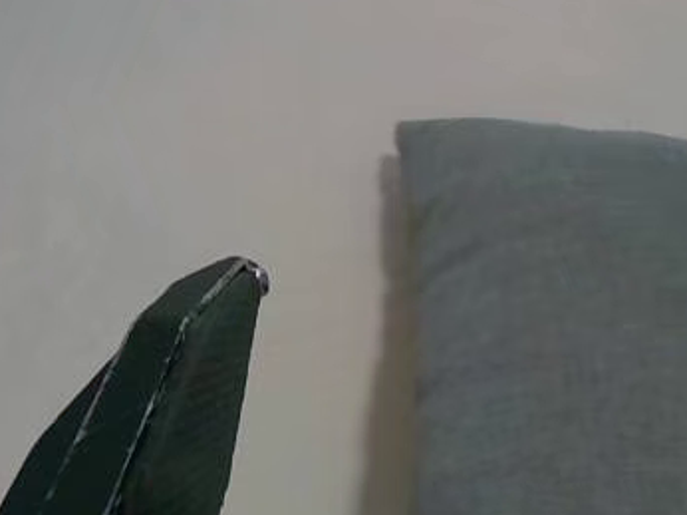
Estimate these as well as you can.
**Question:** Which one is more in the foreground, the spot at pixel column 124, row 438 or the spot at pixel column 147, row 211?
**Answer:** the spot at pixel column 124, row 438

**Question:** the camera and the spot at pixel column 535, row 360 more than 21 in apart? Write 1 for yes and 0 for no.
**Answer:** 0

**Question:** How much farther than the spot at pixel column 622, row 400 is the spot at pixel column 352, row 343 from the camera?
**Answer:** 6.2 in

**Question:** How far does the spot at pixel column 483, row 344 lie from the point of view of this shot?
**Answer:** 11.5 in

